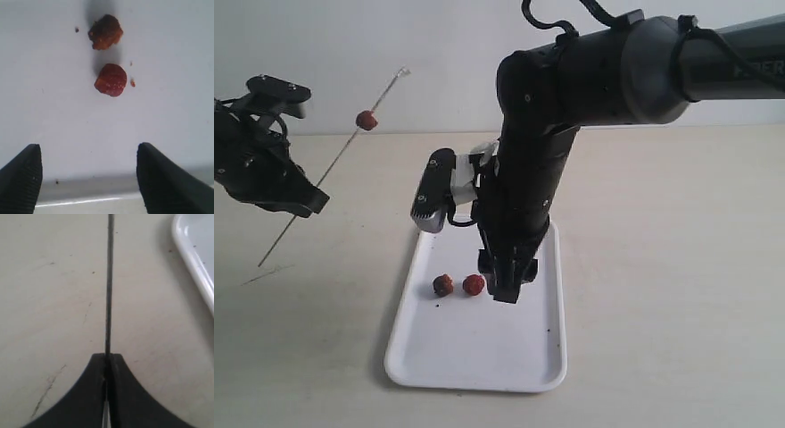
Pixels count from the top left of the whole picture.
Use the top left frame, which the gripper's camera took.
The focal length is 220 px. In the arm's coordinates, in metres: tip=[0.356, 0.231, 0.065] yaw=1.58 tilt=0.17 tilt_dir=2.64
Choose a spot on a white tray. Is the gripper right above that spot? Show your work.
White tray: at (12, 88)
Going straight down, the gripper lands at: (80, 116)
Gap right in the picture: about -0.059 m
Gap up in the picture: about 0.026 m
Picture right, in the arm's axes = (cos(yaw), sin(yaw)) = (cos(1.58), sin(1.58)) = (-0.009, 1.000)
Picture up, in the arm's axes = (-sin(yaw), cos(yaw)) = (-1.000, -0.009)
Move = gap right * picture right + gap up * picture up = -0.059 * (-0.009, 1.000) + 0.026 * (-1.000, -0.009) = (-0.025, -0.059) m
Goal = tip + move = (0.356, 0.231) + (-0.025, -0.059) = (0.331, 0.172) m
Distance to move = sqrt((-0.025)^2 + (-0.059)^2) = 0.064 m
Lined up (within 0.02 m)? 0.064 >= 0.02, so no
